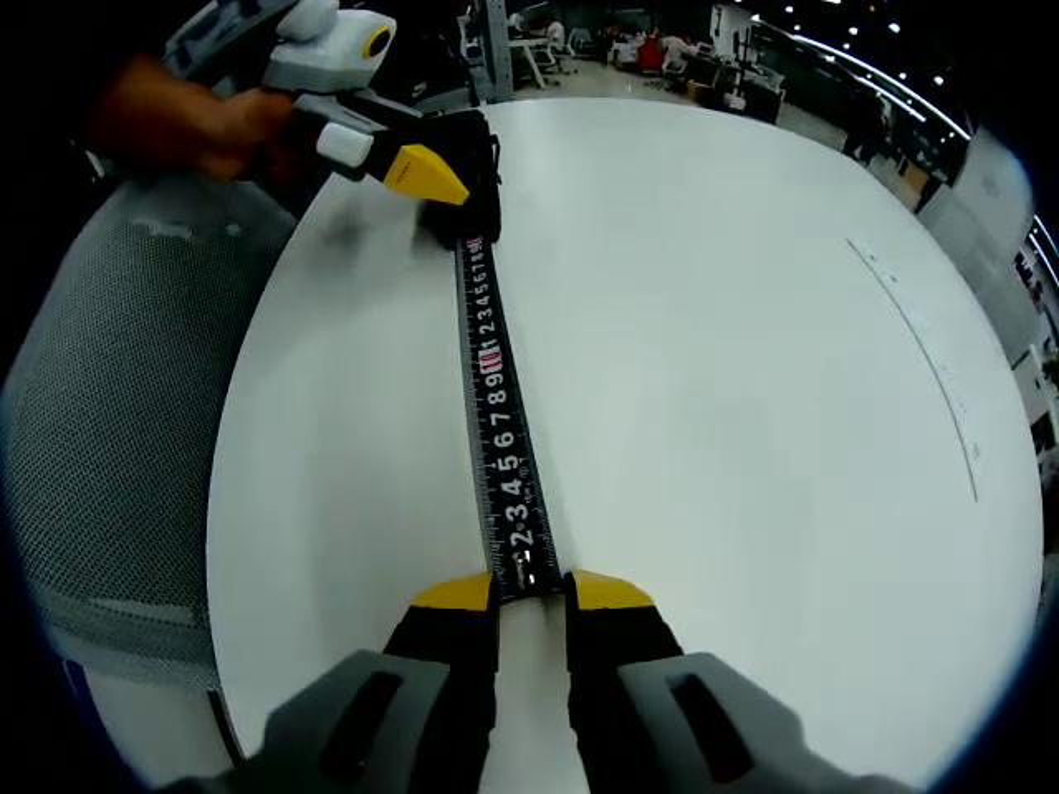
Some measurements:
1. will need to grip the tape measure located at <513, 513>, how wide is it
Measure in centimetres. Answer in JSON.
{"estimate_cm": 2.4}
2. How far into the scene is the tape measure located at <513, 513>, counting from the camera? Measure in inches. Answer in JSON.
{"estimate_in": 4.9}
